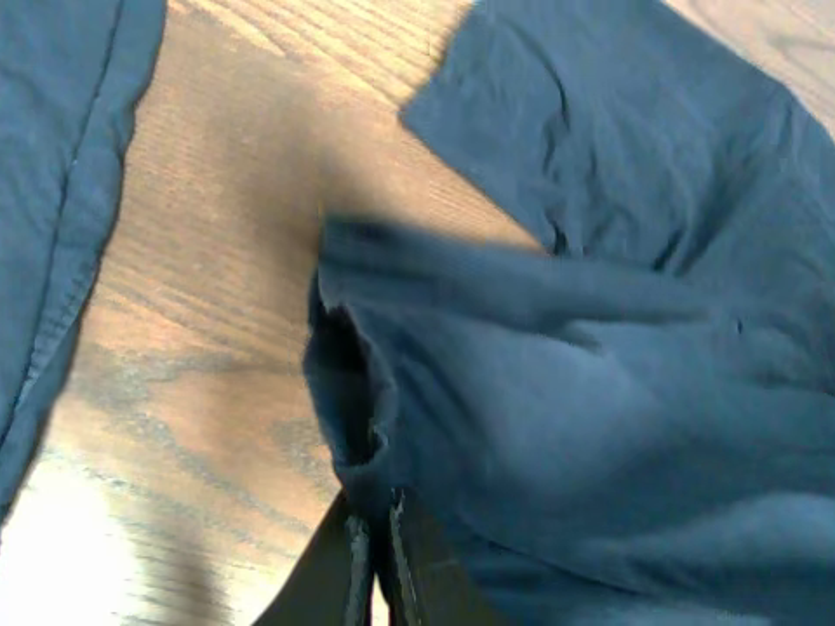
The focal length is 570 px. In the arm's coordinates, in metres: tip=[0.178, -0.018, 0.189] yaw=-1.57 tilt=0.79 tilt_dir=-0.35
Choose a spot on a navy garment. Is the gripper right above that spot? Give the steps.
Navy garment: pixel (693, 322)
Going straight down, the gripper lands at: (240, 482)
Offset right in the picture ≈ 0.258 m
Offset up in the picture ≈ 0.096 m
Picture right, in the arm's axes = (cos(yaw), sin(yaw)) = (cos(-1.57), sin(-1.57)) = (0.001, -1.000)
Picture up, in the arm's axes = (-sin(yaw), cos(yaw)) = (1.000, 0.001)
Move = offset right × picture right + offset up × picture up = 0.258 × (0.001, -1.000) + 0.096 × (1.000, 0.001) = (0.096, -0.258) m
Target = tip + move = (0.178, -0.018) + (0.096, -0.258) = (0.274, -0.276) m
Distance to move = √(0.096² + (-0.258)²) = 0.275 m
Lined up (within 0.02 m)? 0.275 ≥ 0.02, so no
